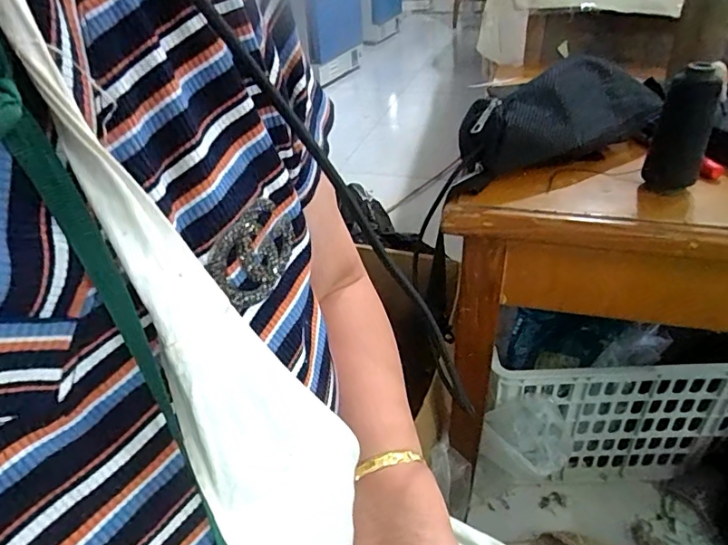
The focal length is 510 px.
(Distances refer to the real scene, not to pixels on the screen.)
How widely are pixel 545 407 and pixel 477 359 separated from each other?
221 millimetres

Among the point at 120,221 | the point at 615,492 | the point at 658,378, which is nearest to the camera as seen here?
the point at 120,221

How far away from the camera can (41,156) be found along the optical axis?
14.0cm

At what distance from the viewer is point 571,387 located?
2.430 feet

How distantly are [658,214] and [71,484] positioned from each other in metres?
0.469

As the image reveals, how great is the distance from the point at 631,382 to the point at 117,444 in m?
0.756

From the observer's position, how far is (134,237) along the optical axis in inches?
6.00

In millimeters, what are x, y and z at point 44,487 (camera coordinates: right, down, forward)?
(-89, 60, 148)

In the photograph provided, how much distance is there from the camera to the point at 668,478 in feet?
2.724

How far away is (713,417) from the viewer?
30.40 inches

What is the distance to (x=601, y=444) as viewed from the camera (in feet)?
2.697

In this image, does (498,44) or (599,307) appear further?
(498,44)

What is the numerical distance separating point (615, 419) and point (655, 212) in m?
0.466

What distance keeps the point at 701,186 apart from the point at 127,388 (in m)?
0.529

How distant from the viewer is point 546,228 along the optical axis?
470mm

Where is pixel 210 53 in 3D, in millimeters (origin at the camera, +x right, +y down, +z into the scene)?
(-54, -77, 185)

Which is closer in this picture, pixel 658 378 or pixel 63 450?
pixel 63 450

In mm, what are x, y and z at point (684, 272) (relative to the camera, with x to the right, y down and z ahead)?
(294, 1, 454)

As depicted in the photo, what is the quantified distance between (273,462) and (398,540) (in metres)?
0.118

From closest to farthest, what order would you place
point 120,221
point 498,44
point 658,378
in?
1. point 120,221
2. point 658,378
3. point 498,44

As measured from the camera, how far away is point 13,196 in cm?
14.0

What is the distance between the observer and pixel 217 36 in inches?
7.34

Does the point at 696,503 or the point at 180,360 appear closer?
the point at 180,360
